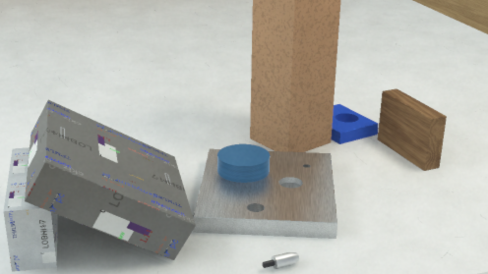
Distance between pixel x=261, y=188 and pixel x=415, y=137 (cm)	20
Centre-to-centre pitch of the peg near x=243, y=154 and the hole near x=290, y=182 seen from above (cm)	6
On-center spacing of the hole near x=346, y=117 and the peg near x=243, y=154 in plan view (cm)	20
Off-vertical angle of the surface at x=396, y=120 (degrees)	0
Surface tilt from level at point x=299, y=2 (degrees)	90
